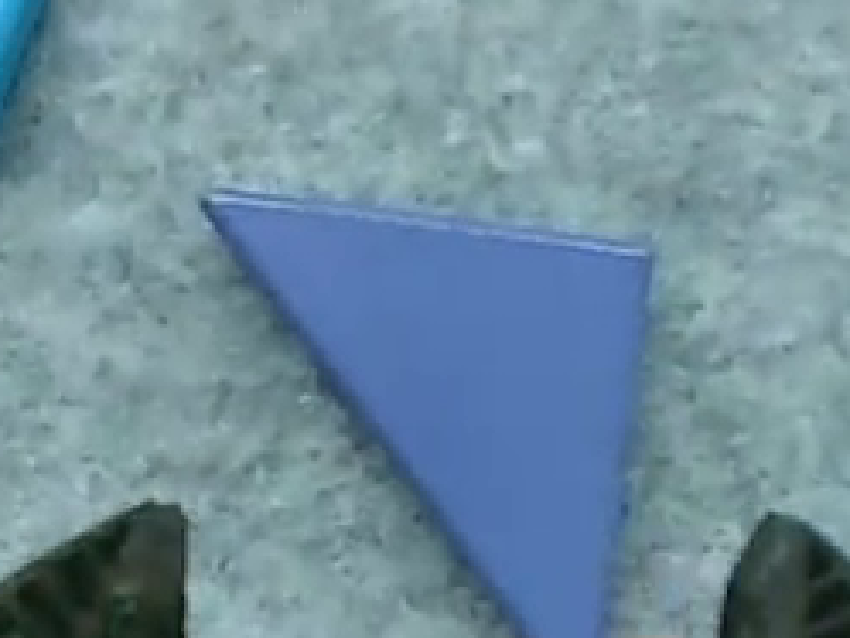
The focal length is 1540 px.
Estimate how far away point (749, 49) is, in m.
0.165
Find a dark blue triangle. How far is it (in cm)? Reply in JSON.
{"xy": [479, 346], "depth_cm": 15.6}
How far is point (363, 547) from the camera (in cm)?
16.5
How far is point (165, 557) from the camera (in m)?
0.119
